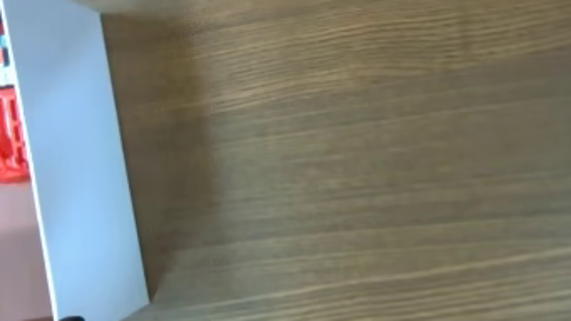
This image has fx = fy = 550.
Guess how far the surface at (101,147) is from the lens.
335 mm.
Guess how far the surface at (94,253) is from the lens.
308 mm.
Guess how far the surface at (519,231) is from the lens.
312 mm.
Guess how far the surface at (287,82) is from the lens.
341 mm.
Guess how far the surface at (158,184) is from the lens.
359 mm.
